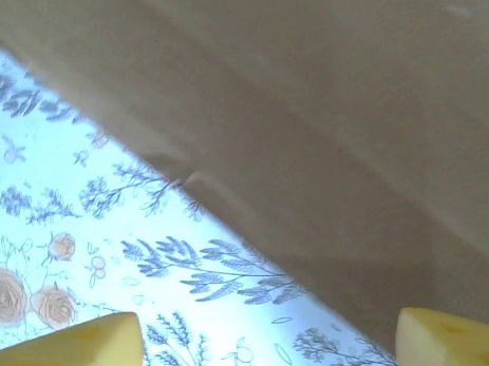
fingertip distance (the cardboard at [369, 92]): 144 millimeters
